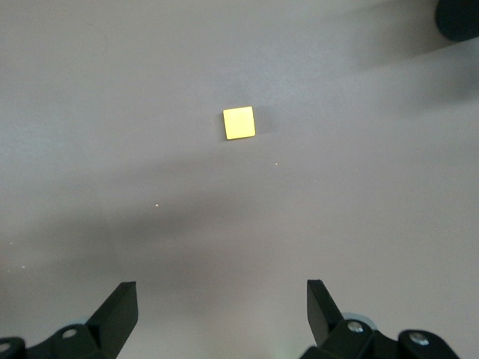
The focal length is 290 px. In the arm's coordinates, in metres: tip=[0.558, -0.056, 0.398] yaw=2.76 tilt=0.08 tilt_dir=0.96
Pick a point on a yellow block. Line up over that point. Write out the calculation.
Yellow block: pixel (238, 119)
Where the gripper would land: (237, 171)
Gap right in the image ≈ 0.004 m
Gap up in the image ≈ 0.097 m
Image right, in the arm's axes = (cos(yaw), sin(yaw)) = (cos(2.76), sin(2.76)) = (-0.928, 0.372)
Image up, in the arm's axes = (-sin(yaw), cos(yaw)) = (-0.372, -0.928)
Move = gap right * image right + gap up * image up = 0.004 * (-0.928, 0.372) + 0.097 * (-0.372, -0.928) = (-0.040, -0.089) m
New position = tip + move = (0.558, -0.056) + (-0.040, -0.089) = (0.518, -0.145) m
Length of the move = sqrt((-0.040)^2 + (-0.089)^2) = 0.098 m
Lined up before moving (within 0.02 m)? 0.098 >= 0.02, so no
